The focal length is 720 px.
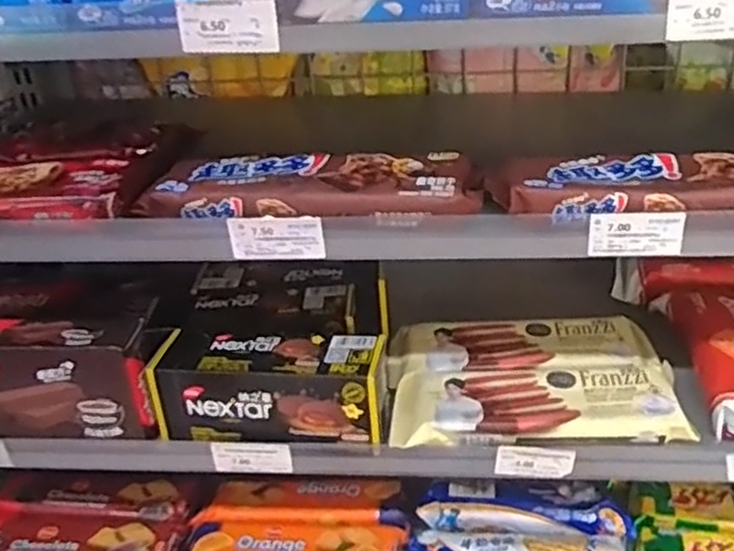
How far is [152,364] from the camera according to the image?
0.524 meters

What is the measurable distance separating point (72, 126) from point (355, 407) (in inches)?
12.09

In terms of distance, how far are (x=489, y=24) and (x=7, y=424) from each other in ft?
1.438

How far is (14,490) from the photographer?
696mm

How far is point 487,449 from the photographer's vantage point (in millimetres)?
505

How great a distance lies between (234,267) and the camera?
2.085ft

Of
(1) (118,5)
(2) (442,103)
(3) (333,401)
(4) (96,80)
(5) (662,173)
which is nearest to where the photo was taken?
(1) (118,5)

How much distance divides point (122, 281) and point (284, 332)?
22.7cm

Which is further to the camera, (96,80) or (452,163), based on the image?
(96,80)

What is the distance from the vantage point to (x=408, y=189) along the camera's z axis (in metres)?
0.418

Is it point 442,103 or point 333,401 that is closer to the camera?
point 333,401

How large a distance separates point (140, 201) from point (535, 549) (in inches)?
15.53

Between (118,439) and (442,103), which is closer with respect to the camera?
(118,439)

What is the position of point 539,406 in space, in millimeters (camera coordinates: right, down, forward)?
(123, 91, 506)

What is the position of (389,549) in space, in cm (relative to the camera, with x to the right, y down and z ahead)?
(2.1, 22.1, 60.2)

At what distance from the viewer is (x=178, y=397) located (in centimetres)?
52.4

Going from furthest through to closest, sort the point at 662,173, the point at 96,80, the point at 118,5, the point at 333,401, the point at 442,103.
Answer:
the point at 96,80 > the point at 442,103 > the point at 333,401 > the point at 662,173 > the point at 118,5

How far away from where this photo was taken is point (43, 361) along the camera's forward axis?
51.4 centimetres

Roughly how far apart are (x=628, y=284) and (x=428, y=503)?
25.9 centimetres

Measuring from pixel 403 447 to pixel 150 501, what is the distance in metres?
0.282

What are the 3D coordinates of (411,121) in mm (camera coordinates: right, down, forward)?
(48, -161, 736)

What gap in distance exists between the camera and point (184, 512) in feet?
2.162

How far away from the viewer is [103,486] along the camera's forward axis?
691 millimetres
